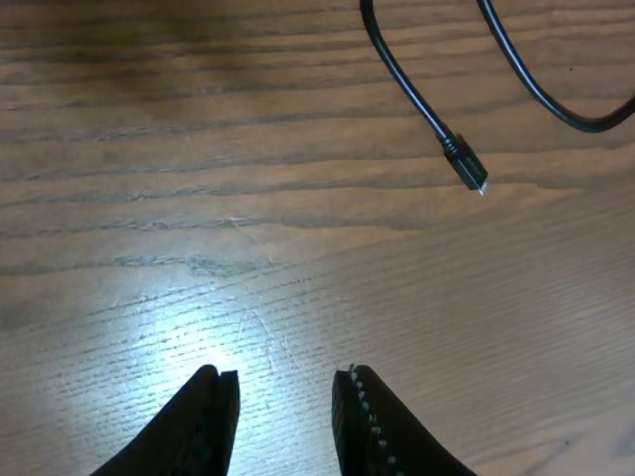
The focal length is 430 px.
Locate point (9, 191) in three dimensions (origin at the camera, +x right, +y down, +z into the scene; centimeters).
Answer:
(-10.9, -1.7, 14.3)

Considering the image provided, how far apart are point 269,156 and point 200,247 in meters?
0.05

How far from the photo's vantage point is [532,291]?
25.1cm

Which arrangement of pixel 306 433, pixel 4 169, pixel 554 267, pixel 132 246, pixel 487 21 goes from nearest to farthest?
pixel 4 169 < pixel 132 246 < pixel 487 21 < pixel 306 433 < pixel 554 267

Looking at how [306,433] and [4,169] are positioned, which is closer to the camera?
[4,169]

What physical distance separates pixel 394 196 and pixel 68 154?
5.34 inches

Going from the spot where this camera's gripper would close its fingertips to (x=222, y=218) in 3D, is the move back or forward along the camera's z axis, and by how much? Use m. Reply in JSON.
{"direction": "forward", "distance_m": 0.079}

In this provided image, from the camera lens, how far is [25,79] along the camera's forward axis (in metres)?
0.14

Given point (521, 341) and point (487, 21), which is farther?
point (521, 341)

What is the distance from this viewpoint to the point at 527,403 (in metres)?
0.28

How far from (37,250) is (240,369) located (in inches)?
3.93

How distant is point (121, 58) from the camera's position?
145 millimetres

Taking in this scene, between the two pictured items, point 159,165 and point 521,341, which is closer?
point 159,165

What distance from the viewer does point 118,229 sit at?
161mm

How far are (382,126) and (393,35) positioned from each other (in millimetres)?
36

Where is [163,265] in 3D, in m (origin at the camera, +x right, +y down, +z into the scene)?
(-0.063, 0.011, 0.171)

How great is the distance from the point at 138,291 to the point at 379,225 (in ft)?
0.36

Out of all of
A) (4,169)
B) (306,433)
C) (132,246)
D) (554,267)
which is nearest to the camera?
(4,169)

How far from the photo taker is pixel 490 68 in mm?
198

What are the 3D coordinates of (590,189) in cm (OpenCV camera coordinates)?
(14.8, -2.6, 24.3)

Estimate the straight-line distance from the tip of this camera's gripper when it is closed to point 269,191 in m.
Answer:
0.10

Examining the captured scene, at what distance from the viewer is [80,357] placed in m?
0.17

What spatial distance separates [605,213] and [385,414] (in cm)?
24.0

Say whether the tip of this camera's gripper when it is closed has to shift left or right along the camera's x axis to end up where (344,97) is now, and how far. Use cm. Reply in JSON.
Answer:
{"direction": "right", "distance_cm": 1.9}

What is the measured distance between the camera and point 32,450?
0.17 m

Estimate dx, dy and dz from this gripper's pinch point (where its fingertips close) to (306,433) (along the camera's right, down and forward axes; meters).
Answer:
(0.002, 0.068, 0.129)

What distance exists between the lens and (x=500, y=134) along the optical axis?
8.30 inches
